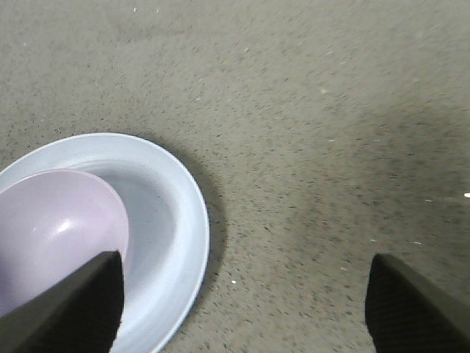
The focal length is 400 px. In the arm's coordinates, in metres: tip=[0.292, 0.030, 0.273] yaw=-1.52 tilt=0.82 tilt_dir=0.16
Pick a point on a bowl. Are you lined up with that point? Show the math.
Bowl: pixel (61, 216)
Where the gripper would land, going straight down: (276, 337)
Gap right in the picture ≈ -0.192 m
Gap up in the picture ≈ 0.102 m
Picture right, in the arm's axes = (cos(yaw), sin(yaw)) = (cos(-1.52), sin(-1.52)) = (0.051, -0.999)
Picture up, in the arm's axes = (-sin(yaw), cos(yaw)) = (0.999, 0.051)
Move = gap right × picture right + gap up × picture up = -0.192 × (0.051, -0.999) + 0.102 × (0.999, 0.051) = (0.092, 0.197) m
Goal = tip + move = (0.292, 0.030) + (0.092, 0.197) = (0.384, 0.227) m
Length of the move = √(0.092² + 0.197²) = 0.217 m
Lined up (within 0.02 m)? 0.217 ≥ 0.02, so no
